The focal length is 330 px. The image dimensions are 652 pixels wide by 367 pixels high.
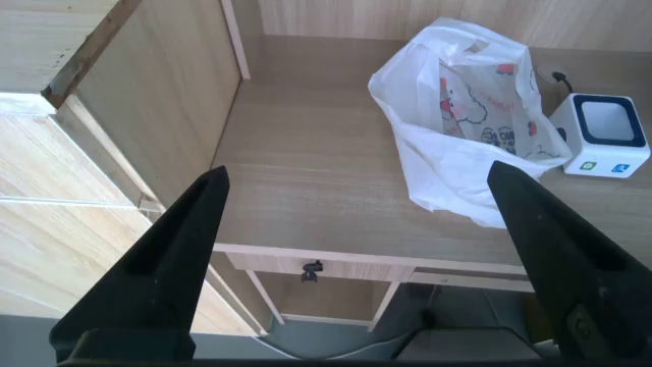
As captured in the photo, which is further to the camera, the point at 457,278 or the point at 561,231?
the point at 457,278

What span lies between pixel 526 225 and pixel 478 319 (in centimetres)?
107.3

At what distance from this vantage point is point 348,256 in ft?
1.419

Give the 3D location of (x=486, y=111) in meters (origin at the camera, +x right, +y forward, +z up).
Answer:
(0.266, 0.558, 0.128)

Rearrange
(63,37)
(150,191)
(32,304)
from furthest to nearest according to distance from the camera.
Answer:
(32,304), (150,191), (63,37)

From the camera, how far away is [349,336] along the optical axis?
1010mm

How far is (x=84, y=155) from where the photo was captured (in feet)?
0.906

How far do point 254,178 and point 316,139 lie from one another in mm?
116

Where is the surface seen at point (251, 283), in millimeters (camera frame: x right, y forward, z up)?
(-158, 747, -204)

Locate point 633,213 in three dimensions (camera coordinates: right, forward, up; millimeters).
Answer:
(419, 461, -31)

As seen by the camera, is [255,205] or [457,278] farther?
[457,278]

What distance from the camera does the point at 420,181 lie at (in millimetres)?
435

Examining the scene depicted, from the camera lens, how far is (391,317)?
3.400 feet

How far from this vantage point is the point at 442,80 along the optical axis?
570 mm

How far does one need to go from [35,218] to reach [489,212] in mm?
525

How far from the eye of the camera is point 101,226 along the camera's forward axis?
391 mm

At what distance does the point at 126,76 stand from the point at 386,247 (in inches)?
13.09

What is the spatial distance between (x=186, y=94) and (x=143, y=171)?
12.8 cm

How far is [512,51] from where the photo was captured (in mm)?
516

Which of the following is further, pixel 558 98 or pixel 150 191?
pixel 558 98

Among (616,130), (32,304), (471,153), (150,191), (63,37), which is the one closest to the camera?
(63,37)

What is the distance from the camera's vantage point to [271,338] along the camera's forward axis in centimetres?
101.2

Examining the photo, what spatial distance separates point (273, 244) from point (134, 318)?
36.6 cm
